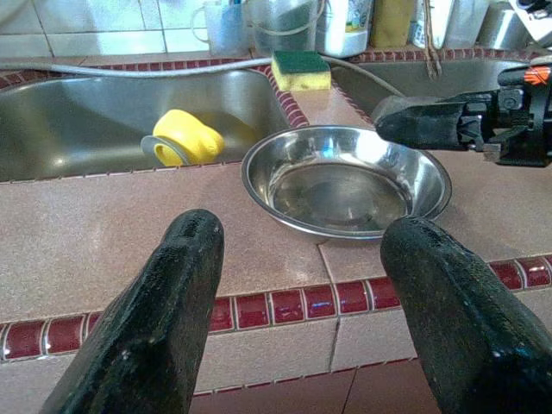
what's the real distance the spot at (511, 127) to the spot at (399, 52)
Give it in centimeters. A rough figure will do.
Around 48 centimeters
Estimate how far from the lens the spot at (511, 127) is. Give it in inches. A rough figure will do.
Around 8 inches
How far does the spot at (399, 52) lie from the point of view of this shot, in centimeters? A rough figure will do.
Around 62 centimeters
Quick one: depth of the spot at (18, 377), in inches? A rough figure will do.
Around 7 inches
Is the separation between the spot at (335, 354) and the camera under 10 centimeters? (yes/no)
No
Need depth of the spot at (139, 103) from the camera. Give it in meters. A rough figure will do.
Around 0.57 meters
